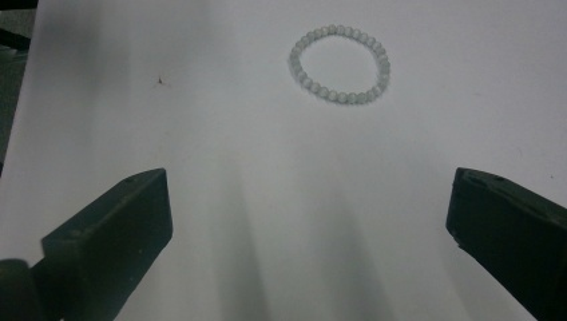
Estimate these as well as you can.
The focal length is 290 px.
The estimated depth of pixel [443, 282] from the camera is 4.8 in.
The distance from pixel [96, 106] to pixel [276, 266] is 5.4 in.
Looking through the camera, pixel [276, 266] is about 4.9 in away.
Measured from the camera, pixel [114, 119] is 6.4 in away.
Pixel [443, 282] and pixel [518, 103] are 4.7 in apart.
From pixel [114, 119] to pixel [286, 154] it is 3.9 in.
